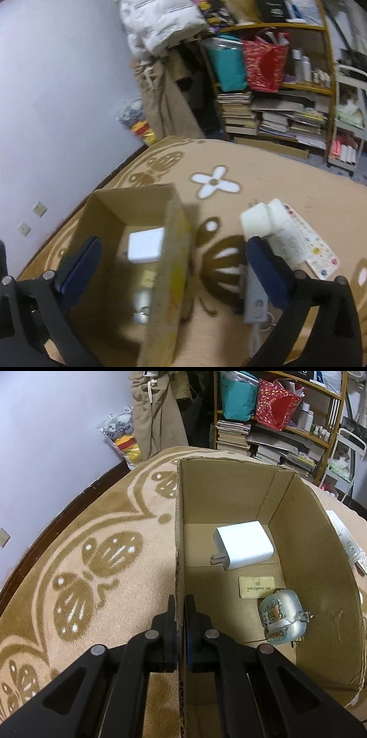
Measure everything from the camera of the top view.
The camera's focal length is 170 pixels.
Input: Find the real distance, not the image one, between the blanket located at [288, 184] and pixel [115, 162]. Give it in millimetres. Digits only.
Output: 1200
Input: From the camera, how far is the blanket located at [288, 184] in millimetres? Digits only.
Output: 296
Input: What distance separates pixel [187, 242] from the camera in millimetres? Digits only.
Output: 243
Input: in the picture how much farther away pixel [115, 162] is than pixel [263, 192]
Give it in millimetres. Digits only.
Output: 946
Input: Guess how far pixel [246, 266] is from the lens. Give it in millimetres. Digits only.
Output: 219
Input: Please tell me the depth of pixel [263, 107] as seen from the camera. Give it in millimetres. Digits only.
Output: 837
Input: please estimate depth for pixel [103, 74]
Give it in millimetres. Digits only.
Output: 935
